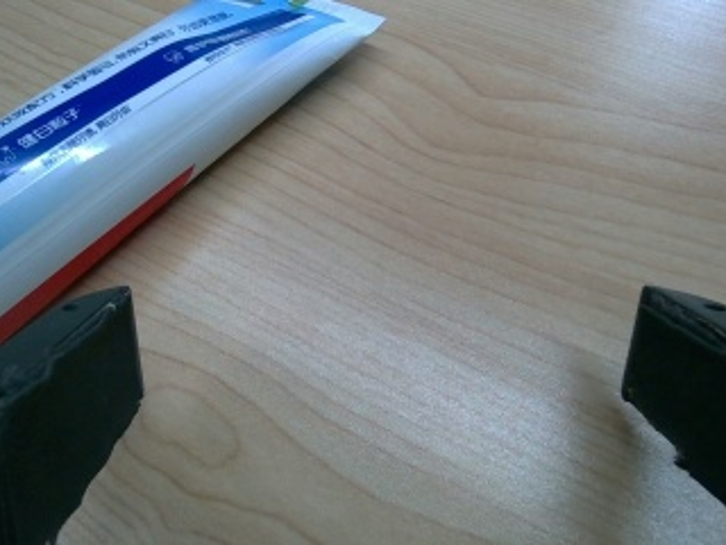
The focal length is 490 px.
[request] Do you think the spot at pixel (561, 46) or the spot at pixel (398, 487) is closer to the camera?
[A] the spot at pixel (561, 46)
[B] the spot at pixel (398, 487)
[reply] B
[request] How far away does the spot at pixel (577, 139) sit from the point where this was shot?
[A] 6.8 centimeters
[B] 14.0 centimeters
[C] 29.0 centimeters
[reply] B
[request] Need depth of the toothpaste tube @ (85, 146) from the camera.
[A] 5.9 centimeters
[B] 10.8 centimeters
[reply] B
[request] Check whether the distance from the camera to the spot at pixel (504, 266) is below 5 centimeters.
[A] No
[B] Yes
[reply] A
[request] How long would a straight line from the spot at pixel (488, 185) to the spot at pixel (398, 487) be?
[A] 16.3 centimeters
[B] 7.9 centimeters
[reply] B
